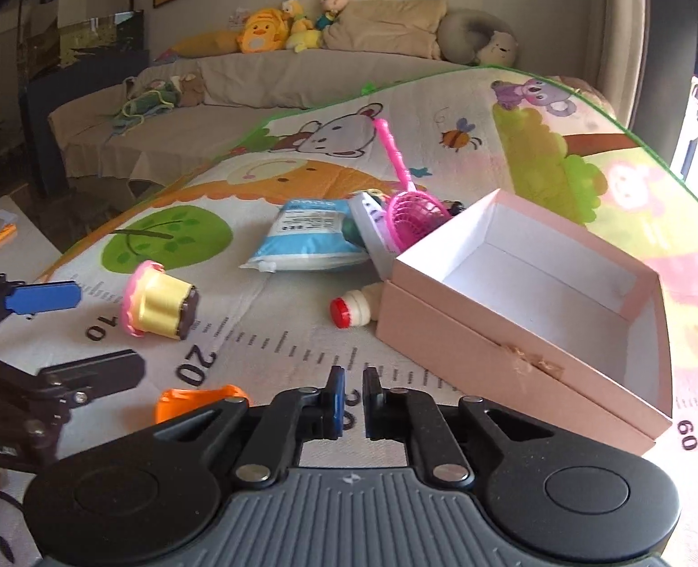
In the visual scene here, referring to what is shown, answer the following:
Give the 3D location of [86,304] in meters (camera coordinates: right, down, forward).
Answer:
(-0.241, 0.017, 0.237)

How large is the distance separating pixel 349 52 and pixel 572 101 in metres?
0.96

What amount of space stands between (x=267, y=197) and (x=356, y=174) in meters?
0.15

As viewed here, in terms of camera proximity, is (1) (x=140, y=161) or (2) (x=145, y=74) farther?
(2) (x=145, y=74)

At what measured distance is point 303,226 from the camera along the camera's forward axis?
26.9cm

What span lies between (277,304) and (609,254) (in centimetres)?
31.6

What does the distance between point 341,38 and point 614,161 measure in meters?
1.13

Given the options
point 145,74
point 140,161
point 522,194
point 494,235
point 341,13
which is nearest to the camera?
point 494,235

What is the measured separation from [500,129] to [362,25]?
955 mm

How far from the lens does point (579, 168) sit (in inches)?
15.33

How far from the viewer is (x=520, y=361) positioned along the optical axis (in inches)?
6.72

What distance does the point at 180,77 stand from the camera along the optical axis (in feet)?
4.40

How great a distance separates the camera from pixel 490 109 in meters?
0.50

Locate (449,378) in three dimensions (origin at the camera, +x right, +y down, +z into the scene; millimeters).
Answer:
(66, 62, 206)

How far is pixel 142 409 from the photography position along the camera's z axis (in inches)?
6.78

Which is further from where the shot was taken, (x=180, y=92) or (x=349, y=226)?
(x=180, y=92)

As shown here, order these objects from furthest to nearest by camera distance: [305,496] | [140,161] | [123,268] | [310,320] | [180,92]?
[180,92] > [140,161] > [123,268] > [310,320] > [305,496]

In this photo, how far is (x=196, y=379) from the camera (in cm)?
19.7

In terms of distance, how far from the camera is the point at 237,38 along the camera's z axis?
4.285 feet

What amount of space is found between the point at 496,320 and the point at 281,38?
1.66 meters

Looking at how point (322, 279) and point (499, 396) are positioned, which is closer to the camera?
point (499, 396)

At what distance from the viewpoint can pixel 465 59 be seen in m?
0.97

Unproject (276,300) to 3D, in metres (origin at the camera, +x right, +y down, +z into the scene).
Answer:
(-0.057, 0.013, 0.262)
